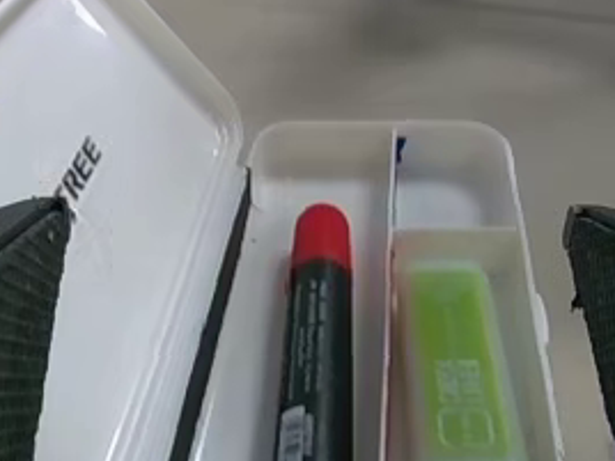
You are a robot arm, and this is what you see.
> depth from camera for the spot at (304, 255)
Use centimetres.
26.5 centimetres.
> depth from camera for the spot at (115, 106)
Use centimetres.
27.3 centimetres.
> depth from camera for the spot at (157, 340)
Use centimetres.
24.7 centimetres.
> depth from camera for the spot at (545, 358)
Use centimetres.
23.2 centimetres.
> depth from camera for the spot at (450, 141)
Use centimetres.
31.8 centimetres.
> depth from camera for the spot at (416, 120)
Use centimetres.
34.7 centimetres.
